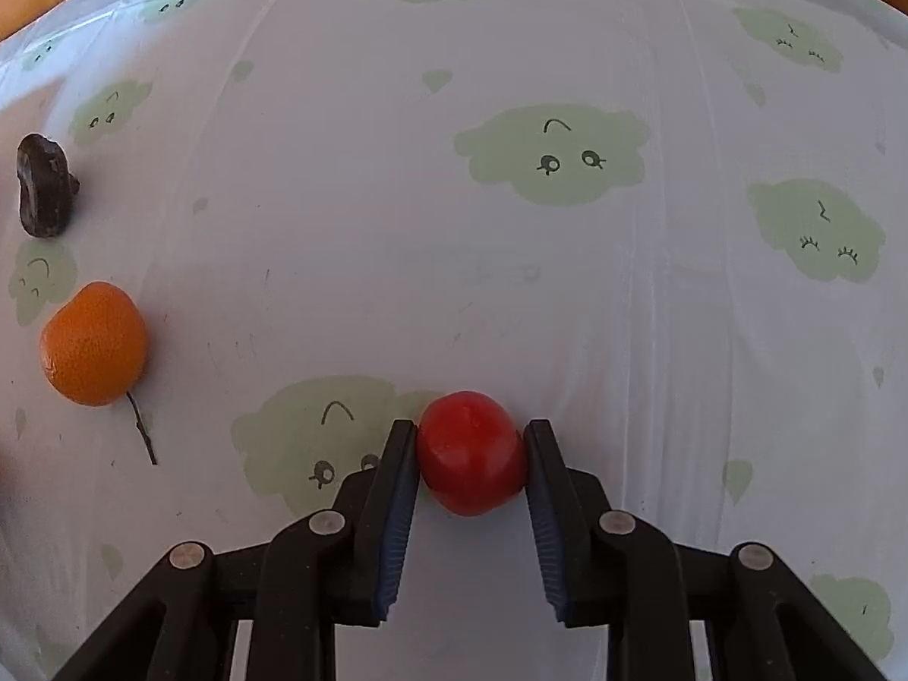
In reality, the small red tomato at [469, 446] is 26 mm wide.
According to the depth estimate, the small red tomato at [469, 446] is 106 mm from the camera.
